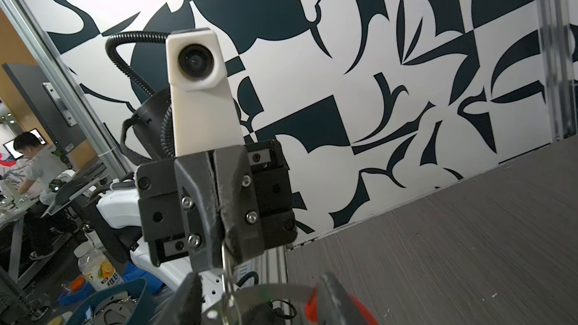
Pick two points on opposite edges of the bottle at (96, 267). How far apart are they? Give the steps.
Real size: about 14.4 cm
Opposite edges: (80, 244), (109, 287)
Apparent size = sqrt((109 - 80)^2 + (287 - 244)^2) = 52 px
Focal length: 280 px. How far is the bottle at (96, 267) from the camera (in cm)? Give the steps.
Distance = focal length * real size / apparent size = 280 * 14.4 / 52 = 77.5 cm
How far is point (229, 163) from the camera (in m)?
0.157
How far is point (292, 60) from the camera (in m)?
0.628
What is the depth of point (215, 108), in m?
0.187
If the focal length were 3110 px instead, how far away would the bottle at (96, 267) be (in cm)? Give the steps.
Distance = focal length * real size / apparent size = 3110 * 14.4 / 52 = 861.2 cm
